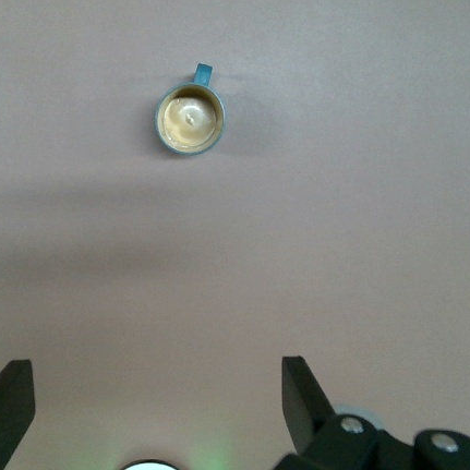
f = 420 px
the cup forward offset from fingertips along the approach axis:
16.8 inches
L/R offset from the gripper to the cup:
right 0.6 inches
